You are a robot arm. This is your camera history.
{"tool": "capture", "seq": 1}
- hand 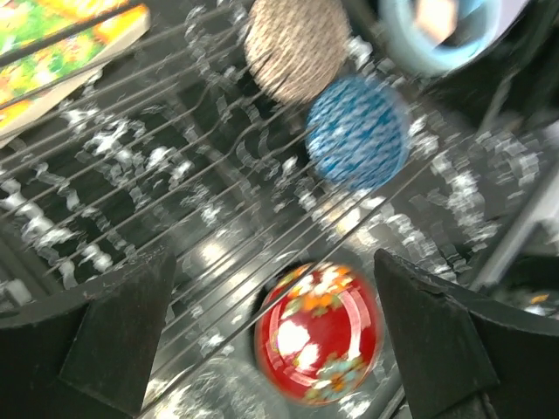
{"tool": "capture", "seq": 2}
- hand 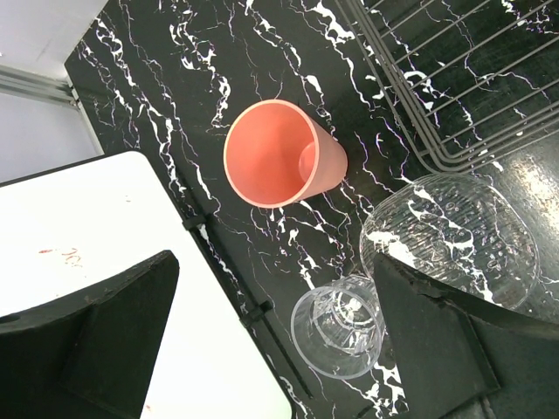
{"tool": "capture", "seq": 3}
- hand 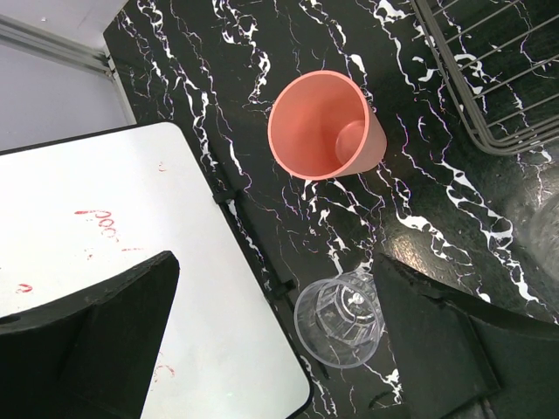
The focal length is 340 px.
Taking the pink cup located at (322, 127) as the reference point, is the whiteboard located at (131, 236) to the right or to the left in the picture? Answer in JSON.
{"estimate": "left"}

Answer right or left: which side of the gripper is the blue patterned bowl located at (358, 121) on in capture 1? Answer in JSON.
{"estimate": "right"}

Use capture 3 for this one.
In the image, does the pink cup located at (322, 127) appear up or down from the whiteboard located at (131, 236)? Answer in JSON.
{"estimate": "up"}

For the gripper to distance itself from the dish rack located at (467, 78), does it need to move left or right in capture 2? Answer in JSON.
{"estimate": "left"}

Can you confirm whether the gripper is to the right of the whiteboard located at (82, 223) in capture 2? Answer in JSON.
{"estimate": true}

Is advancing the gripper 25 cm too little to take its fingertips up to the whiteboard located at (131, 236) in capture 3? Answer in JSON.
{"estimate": false}

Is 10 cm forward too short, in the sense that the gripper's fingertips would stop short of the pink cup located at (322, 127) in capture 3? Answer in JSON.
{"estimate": true}

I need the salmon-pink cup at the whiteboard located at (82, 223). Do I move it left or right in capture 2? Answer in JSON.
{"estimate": "left"}

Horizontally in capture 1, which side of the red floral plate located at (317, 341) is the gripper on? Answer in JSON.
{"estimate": "left"}

